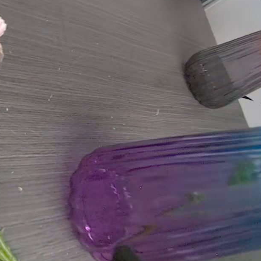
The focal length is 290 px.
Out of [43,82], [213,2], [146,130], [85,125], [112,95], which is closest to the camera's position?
[43,82]

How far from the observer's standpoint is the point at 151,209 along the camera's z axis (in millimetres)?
236

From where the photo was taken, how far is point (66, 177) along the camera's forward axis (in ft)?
0.95

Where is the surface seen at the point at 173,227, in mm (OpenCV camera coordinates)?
(26, 64, 232)

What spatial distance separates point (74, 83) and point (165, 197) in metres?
0.17

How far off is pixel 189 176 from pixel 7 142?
14.8 centimetres

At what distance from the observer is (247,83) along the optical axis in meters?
0.55

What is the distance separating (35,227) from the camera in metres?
0.25

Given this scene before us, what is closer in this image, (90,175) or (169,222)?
(169,222)

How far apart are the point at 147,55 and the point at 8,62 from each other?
279mm

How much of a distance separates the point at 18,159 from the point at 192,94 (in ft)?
1.30

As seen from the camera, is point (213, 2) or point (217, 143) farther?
point (213, 2)

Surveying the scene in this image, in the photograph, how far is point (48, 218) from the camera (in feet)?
0.86

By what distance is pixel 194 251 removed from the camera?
0.24 meters

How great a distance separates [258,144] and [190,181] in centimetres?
4.5

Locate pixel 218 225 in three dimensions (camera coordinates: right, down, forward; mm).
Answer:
(52, 56, 222)

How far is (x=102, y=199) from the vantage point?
0.25 metres

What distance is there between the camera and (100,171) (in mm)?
260

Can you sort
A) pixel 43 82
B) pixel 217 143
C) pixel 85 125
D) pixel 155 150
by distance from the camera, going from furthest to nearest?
pixel 85 125
pixel 43 82
pixel 155 150
pixel 217 143

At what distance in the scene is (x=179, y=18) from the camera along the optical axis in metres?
0.66

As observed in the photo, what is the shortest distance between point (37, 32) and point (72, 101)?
0.09 m

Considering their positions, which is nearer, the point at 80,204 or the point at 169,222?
the point at 169,222

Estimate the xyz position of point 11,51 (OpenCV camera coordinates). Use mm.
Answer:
(-121, -78, 278)
